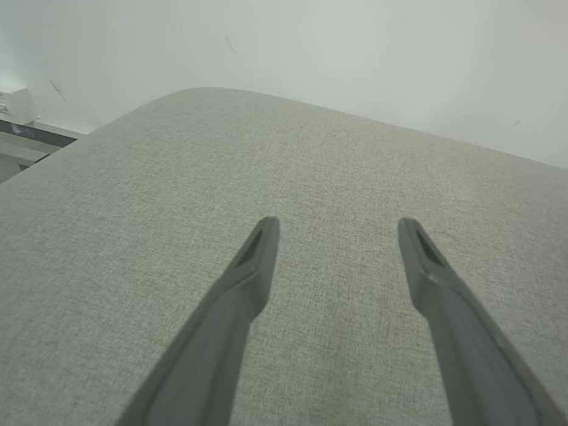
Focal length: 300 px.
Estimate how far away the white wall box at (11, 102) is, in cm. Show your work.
Actual span ≈ 10.6 cm
Edges: (3, 82), (20, 124)
Apparent span = sqrt((20 - 3)^2 + (124 - 82)^2) = 45 px
Depth = focal length * actual span / apparent span = 300 * 10.6 / 45 = 70.7 cm
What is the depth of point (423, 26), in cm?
51.1
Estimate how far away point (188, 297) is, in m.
0.17
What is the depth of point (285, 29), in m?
0.55
